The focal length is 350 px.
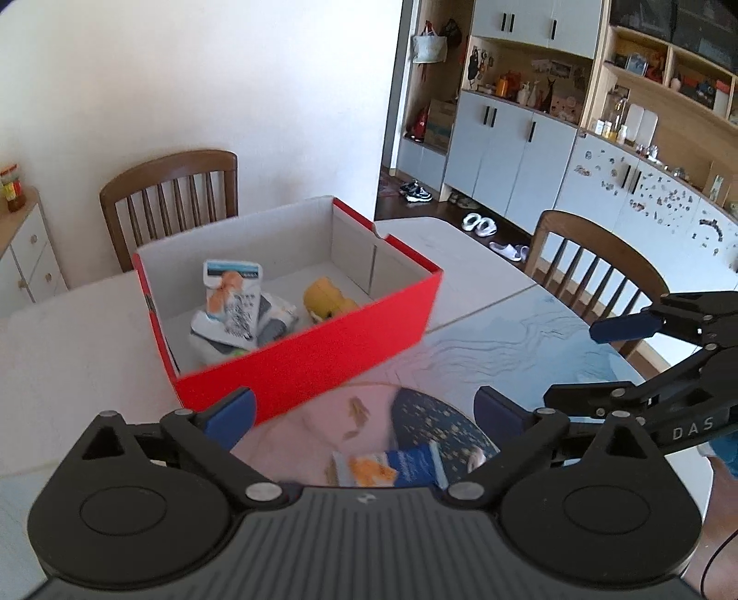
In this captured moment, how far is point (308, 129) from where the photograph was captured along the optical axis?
3.593 feet

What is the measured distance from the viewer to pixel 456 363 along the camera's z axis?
404mm

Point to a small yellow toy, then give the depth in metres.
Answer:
(326,303), 0.395 metres

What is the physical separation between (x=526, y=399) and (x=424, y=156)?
9.100 ft

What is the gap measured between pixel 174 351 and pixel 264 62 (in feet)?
3.165

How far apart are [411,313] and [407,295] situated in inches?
1.40

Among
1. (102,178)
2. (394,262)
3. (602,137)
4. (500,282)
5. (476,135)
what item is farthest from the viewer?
(476,135)

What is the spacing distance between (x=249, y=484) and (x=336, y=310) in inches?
13.03

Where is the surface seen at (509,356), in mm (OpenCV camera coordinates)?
(190, 64, 422)

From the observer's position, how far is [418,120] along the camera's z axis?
2.652 m

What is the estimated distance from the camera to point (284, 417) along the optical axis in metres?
0.322

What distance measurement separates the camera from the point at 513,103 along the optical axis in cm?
185.7

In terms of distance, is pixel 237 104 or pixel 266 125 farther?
pixel 266 125

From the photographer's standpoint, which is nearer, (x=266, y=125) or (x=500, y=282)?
(x=500, y=282)

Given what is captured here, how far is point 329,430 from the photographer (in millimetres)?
319

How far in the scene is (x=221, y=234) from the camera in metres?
0.391

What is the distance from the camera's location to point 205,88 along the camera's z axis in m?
0.815

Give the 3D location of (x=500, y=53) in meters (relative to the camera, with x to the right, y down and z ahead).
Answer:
(1.062, -1.997, 2.015)
